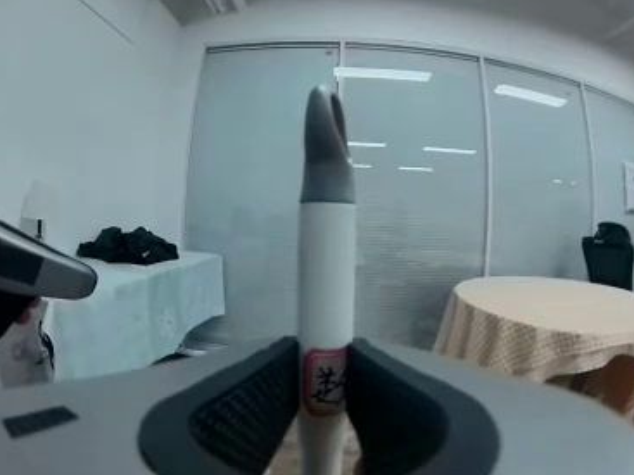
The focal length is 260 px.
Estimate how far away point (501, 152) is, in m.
1.68
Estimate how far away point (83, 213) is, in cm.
112.8
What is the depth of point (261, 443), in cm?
7.7
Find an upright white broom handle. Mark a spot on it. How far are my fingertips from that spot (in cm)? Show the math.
Where the fingertips would meet: pixel (311, 332), depth ≈ 10.7 cm
Upright white broom handle: pixel (325, 282), depth ≈ 9.4 cm
Forward = object depth - fingertip depth = 9.4 - 10.7 = -1.3 cm
Right of the fingertips ≈ 0.6 cm
Down from the fingertips ≈ -2.6 cm
Distance = sqrt(forward^2 + right^2 + down^2) = sqrt((-1.3)^2 + 0.6^2 + (-2.6)^2) = 3.0 cm
